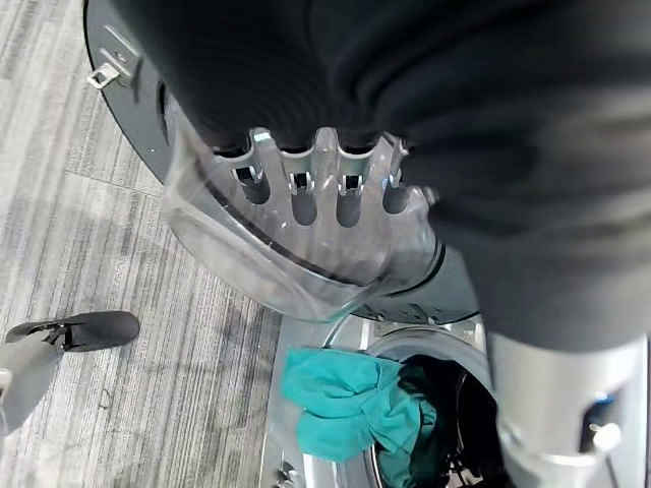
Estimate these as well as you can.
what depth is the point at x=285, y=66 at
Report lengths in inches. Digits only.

2.6

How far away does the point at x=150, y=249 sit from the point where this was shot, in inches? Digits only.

24.0

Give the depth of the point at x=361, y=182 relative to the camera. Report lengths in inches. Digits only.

5.7

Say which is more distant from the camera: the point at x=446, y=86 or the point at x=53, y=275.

point at x=53, y=275

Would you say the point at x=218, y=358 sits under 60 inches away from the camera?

Yes.

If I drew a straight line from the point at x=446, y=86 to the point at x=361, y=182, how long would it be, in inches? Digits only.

3.5

